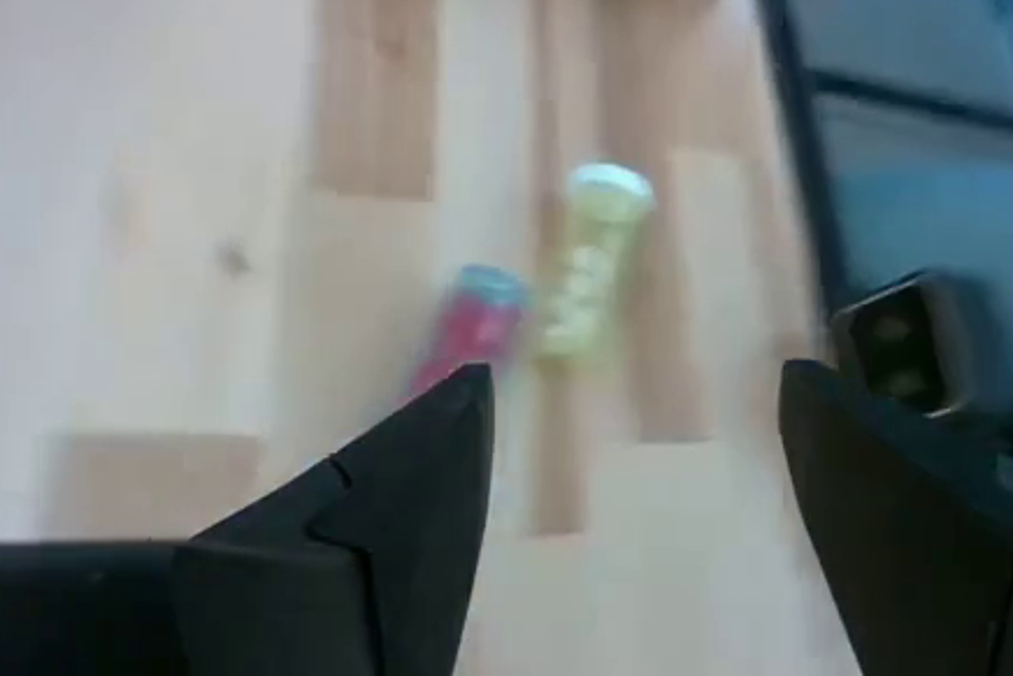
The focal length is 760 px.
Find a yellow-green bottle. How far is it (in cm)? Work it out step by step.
Pixel: (609, 191)
Endpoints: (577, 354), (616, 166)
Size in pixels = √((616 − 577)² + (354 − 166)²) = 192 px
True size ≈ 6.0 cm
Depth = focal length × true size ÷ size in pixels = 760 × 6.0 ÷ 192 = 23.8 cm
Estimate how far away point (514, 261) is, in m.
0.240
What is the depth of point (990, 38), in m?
1.914
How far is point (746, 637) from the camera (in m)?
0.218
